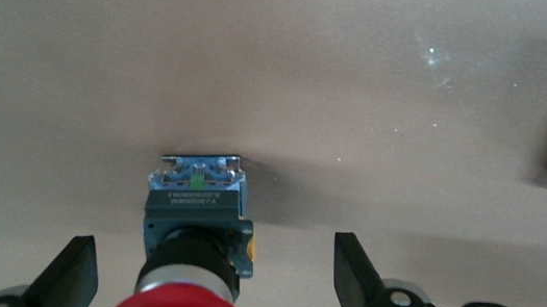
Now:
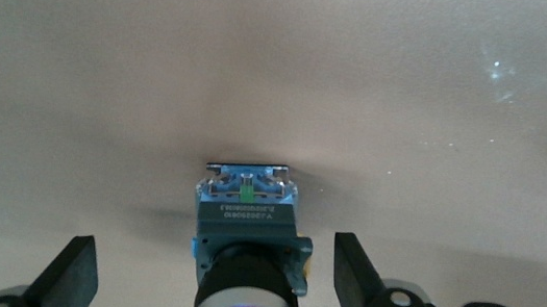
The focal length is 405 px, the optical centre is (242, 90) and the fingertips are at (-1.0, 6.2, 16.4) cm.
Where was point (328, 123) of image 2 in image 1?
[276, 113]
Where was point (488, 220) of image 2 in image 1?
[439, 203]
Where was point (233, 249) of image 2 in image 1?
[177, 233]
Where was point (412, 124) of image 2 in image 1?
[356, 111]
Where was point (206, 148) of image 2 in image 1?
[163, 141]
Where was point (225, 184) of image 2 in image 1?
[178, 174]
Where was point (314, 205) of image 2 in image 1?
[267, 193]
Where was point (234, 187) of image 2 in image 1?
[186, 177]
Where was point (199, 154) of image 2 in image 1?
[156, 147]
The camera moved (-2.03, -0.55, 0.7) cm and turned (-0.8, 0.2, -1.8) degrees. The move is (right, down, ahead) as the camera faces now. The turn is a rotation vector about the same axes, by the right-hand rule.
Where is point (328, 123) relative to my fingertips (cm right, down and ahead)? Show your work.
Match in image 1: (276, 113)
Lens distortion: small
Without the rotation = (276, 113) rotated by (0.8, -0.2, 1.8) degrees = (274, 108)
Shift in x = 274 - 328 = -54 px
Pixels from centre = 274 - 242 = 32 px
Depth = (focal length * move right - pixels from centre * move ahead) / shift = (405 * (-2.03) - 32 * 0.7) / (-54) = (-822.15 - 22.4) / (-54) = -844.55 / (-54) = 15.6 cm
Right of the camera = (x - centre x) * depth / focal length = (328 - 242) * 15.6 / 405 = 3.3 cm
Down from the camera = (y - centre y) * depth / focal length = (123 - 90) * 15.6 / 405 = 1.3 cm
Offset = (right, down, depth) - fingertips = (3.3, 1.3, 15.6) - (-1.0, 6.2, 16.4) = (4.3, -4.9, -0.8) cm
Between the fingers? no
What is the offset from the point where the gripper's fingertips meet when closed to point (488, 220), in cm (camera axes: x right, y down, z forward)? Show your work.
Match in image 1: (439, 203)
Lens distortion: small
Without the rotation = (439, 203) rotated by (0.8, -0.2, 1.8) degrees = (433, 203)
Shift in x = 433 - 488 = -55 px
Pixels from centre = 433 - 242 = 191 px
Depth = (focal length * move right - pixels from centre * move ahead) / shift = (405 * (-2.03) - 191 * 0.7) / (-55) = (-822.15 - 133.7) / (-55) = -955.85 / (-55) = 17.4 cm
Right of the camera = (x - centre x) * depth / focal length = (488 - 242) * 17.4 / 405 = 10.6 cm
Down from the camera = (y - centre y) * depth / focal length = (220 - 90) * 17.4 / 405 = 5.6 cm
Offset = (right, down, depth) - fingertips = (10.6, 5.6, 17.4) - (-1.0, 6.2, 16.4) = (11.6, -0.6, 1.0) cm
Between the fingers? no
